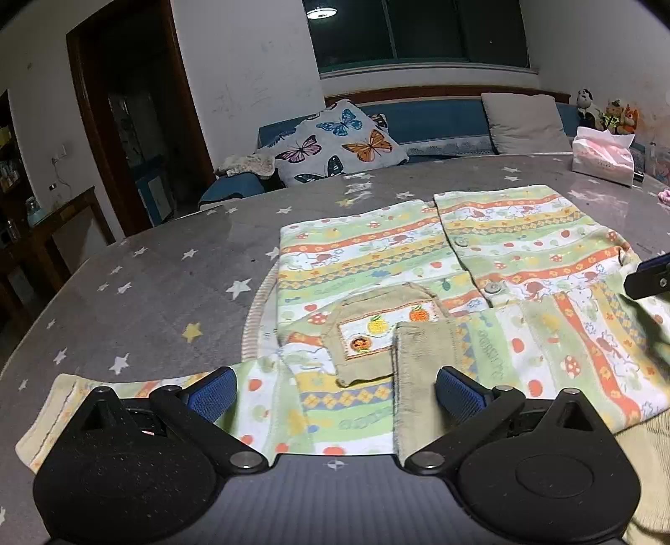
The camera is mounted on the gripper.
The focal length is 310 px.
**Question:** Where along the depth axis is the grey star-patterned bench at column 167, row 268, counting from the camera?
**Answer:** Depth: 13.6 inches.

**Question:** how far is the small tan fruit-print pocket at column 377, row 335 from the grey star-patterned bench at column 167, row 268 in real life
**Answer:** approx 11.2 inches

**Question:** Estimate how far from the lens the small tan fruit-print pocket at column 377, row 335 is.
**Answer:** Roughly 7.7 inches from the viewpoint.

